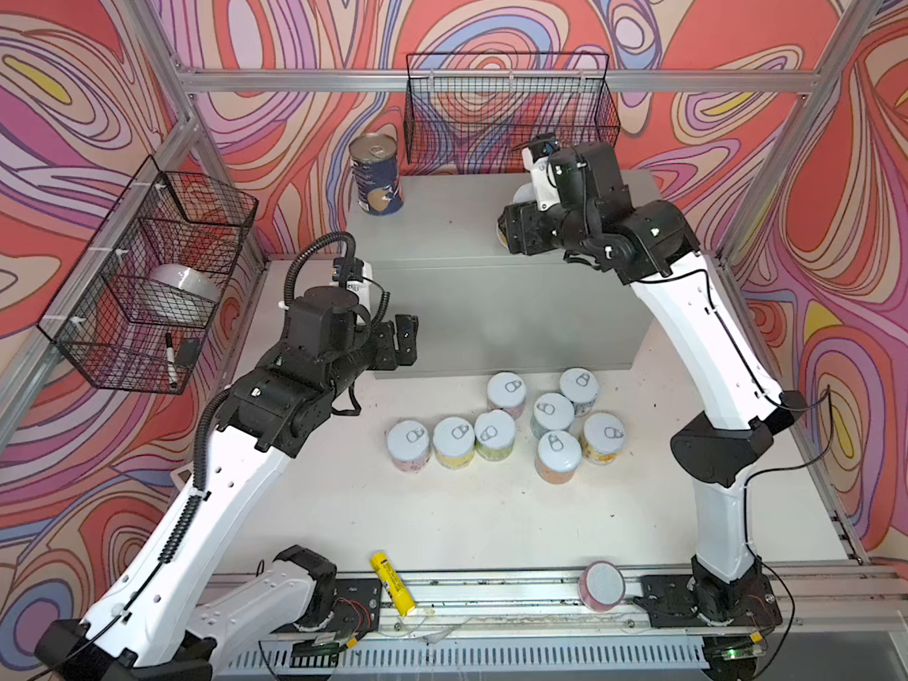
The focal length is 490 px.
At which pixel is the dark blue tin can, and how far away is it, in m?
(374, 156), 0.734 m
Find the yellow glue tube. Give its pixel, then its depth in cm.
(404, 602), 73.9 cm
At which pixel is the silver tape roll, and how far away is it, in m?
(183, 292), 0.714 m
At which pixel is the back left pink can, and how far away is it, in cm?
(507, 391), 92.9 cm
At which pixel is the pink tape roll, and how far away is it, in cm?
(602, 584), 72.8 cm
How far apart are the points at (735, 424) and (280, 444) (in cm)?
44.1
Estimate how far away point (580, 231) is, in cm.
55.1
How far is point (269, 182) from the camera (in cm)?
110.5
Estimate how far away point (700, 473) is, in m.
0.553
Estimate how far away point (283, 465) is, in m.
0.464
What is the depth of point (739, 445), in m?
0.478
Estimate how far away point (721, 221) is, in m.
1.222
